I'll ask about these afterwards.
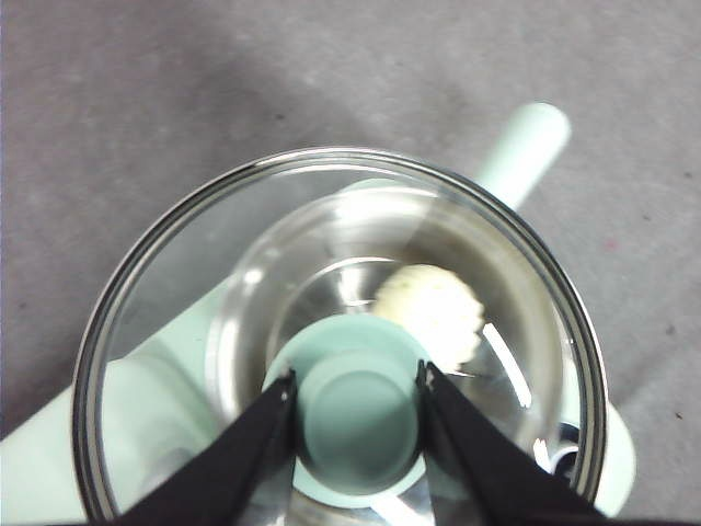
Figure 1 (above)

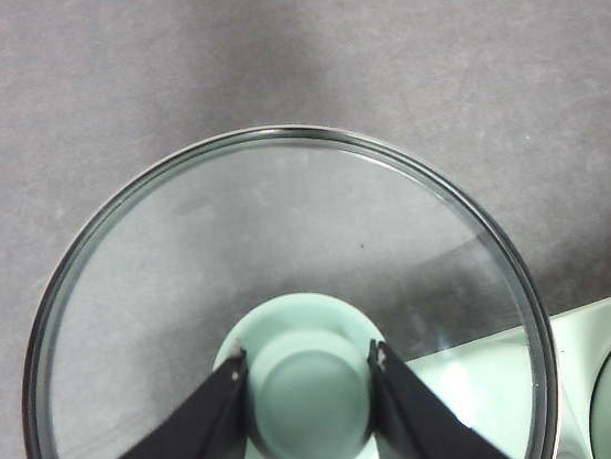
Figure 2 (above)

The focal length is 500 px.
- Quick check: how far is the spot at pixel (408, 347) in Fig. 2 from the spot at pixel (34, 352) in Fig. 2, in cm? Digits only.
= 25.6
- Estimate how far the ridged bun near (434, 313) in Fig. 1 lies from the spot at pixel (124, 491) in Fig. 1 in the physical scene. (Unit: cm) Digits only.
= 18.5
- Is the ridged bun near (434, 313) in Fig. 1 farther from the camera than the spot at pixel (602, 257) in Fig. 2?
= no
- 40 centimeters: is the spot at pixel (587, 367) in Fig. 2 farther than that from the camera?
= no
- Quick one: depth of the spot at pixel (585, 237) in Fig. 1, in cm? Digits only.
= 38.5
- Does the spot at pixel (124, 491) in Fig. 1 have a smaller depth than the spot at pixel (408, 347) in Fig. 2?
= yes
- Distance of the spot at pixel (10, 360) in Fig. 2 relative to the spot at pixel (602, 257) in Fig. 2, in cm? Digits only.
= 43.4
